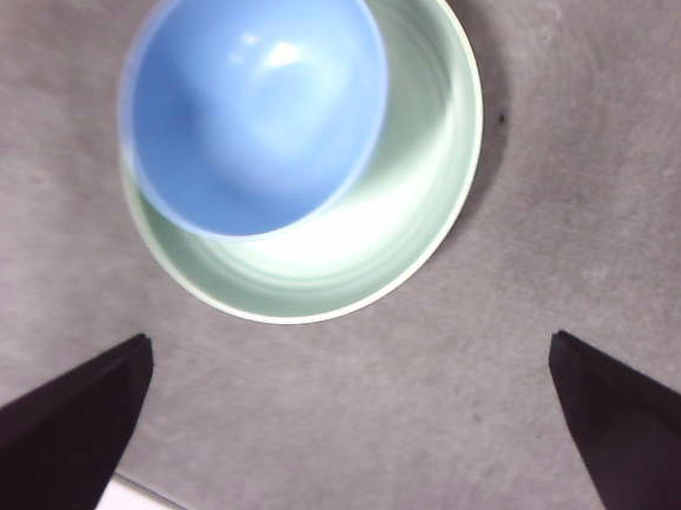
Input: How big is the sideways gap from the hand to the blue bowl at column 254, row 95, and which way in centimetres? Reply in plain English.
Output: The lateral shift required before the jaws line up with the blue bowl is 5.7cm to the left.
Input: does the tool need to go right to center on the glossy mint-green plate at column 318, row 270
True or false?
Output: False
Input: Question for the scene: gripper goes 32cm ahead in its facing direction — is the glossy mint-green plate still beyond it? True or false?
Output: False
Input: gripper pushed 40cm where it points... still short of the blue bowl? True or false?
Output: False
